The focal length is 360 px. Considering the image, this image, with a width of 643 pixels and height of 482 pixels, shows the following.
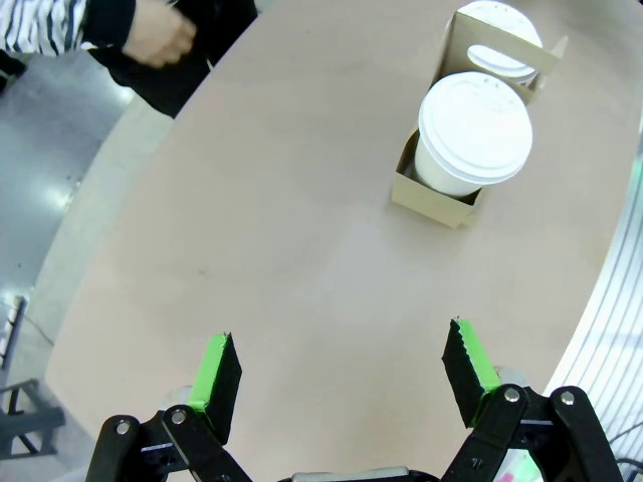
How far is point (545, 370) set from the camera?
0.36 meters

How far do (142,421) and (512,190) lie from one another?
0.57 metres

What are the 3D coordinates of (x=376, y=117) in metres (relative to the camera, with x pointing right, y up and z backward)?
(0.070, 0.162, -0.439)

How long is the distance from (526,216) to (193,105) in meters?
0.47

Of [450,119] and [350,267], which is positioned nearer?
[450,119]

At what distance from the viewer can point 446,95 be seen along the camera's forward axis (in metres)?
0.24

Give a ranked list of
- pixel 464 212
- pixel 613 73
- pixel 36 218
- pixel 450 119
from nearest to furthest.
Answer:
pixel 450 119
pixel 464 212
pixel 613 73
pixel 36 218

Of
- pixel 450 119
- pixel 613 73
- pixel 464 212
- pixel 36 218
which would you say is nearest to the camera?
pixel 450 119

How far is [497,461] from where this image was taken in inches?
2.69

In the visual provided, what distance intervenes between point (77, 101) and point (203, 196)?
1.97 m

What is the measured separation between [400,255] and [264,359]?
198mm

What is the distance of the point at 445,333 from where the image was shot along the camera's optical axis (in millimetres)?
383

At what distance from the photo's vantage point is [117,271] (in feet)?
1.50

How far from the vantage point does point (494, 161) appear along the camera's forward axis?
234 millimetres

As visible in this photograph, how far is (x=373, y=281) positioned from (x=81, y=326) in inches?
16.76

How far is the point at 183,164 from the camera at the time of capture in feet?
1.54

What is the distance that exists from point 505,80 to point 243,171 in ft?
1.07

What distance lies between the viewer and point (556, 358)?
35.7 cm

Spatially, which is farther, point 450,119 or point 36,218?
point 36,218

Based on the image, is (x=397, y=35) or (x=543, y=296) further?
(x=397, y=35)

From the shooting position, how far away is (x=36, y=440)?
56.46 inches

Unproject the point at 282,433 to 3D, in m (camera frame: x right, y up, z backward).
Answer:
(-0.045, -0.221, -0.391)

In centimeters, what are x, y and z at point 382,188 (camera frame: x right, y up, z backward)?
(7.2, 6.9, -42.3)
